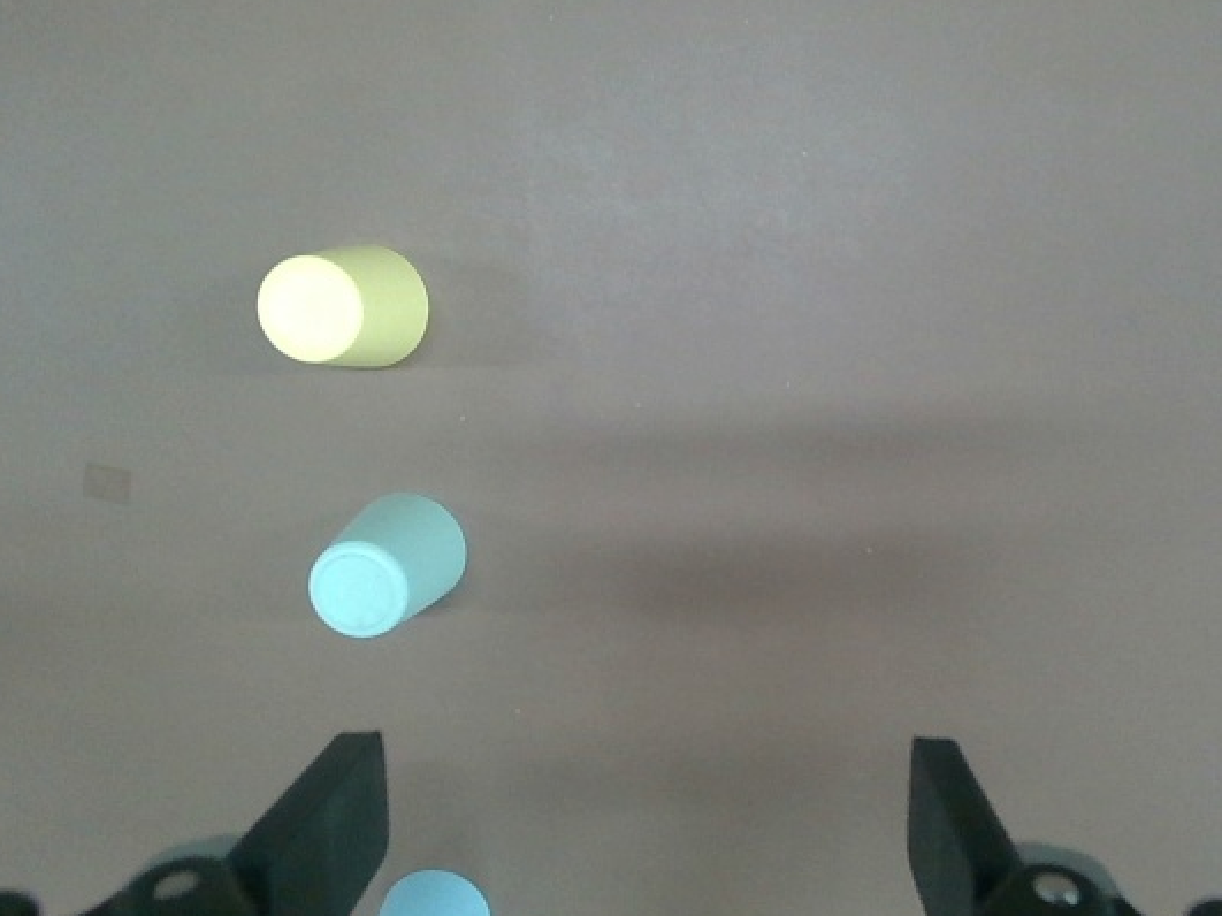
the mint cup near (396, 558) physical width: 0.067 metres
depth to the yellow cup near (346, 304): 0.469 metres
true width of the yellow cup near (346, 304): 0.066 metres
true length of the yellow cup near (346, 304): 0.097 metres
